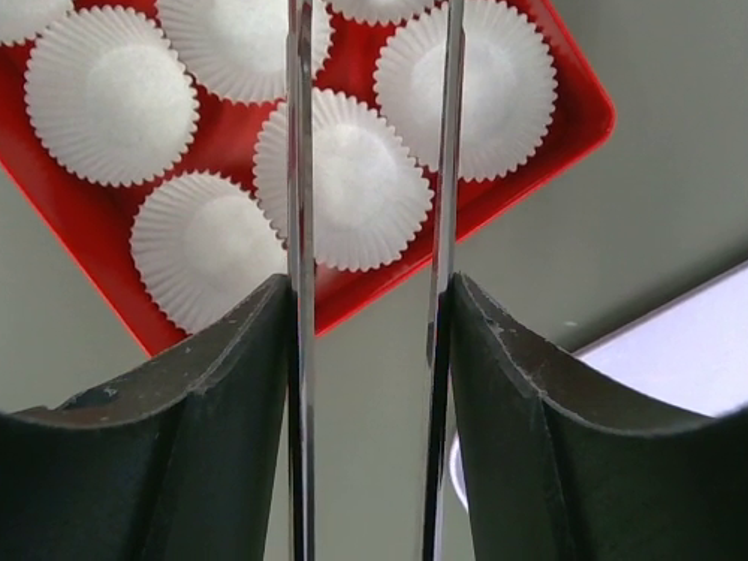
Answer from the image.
Operator: What would you say the width of the white paper cup at pixel x=109, y=93 is?
a. 5 centimetres
b. 7 centimetres
Robot: b
Operator: how far between the red box at pixel x=90, y=216 and the white paper cup at pixel x=109, y=93
a. 7 centimetres
b. 11 centimetres
c. 5 centimetres
Robot: c
Operator: What distance is the white paper cup at pixel x=109, y=93 from the camera at?
a. 228 centimetres
b. 25 centimetres
c. 109 centimetres
d. 52 centimetres
Robot: b
Operator: How far off is the red box from whoever took this picture?
a. 12 centimetres
b. 35 centimetres
c. 24 centimetres
d. 17 centimetres
Robot: c
